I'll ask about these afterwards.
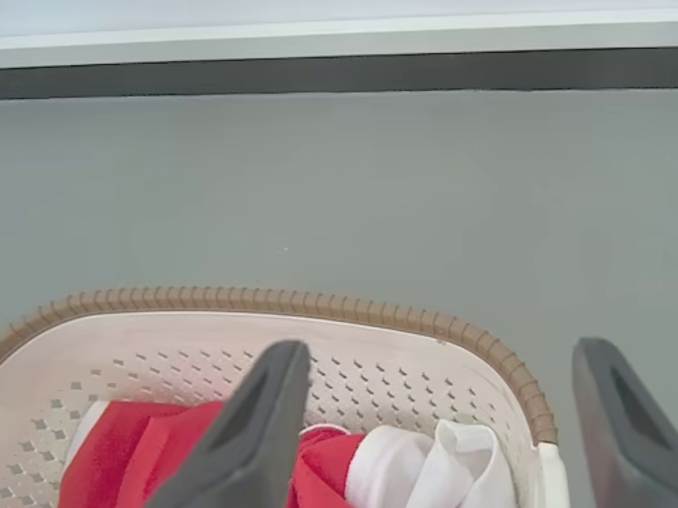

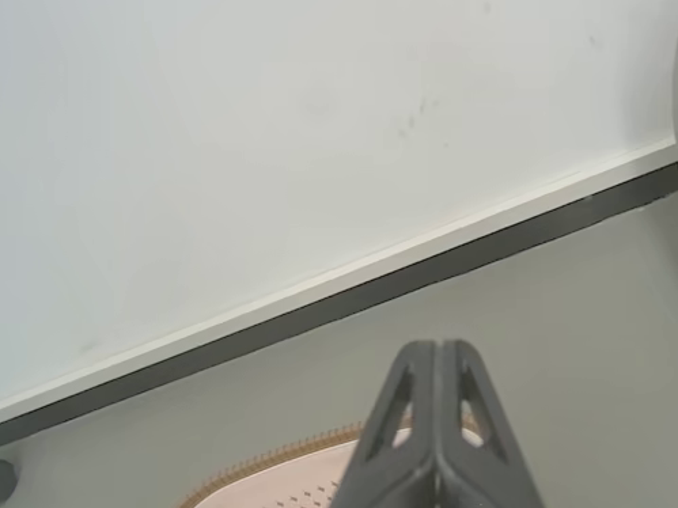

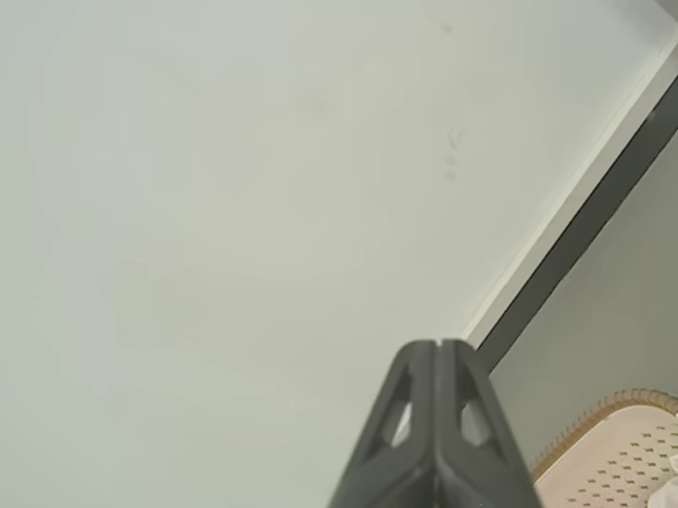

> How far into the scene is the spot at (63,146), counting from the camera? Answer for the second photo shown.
Depth: 0.703 meters.
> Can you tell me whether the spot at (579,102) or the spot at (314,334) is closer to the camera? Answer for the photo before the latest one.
The spot at (579,102) is closer.
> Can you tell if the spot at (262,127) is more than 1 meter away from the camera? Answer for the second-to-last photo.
no
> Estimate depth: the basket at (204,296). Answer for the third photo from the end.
The camera is 0.341 meters from the basket at (204,296).
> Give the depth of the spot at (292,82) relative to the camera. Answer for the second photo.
That's 0.648 meters.
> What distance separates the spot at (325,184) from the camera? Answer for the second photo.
About 0.711 meters.
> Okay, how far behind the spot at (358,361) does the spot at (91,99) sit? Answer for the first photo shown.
0.341 meters.
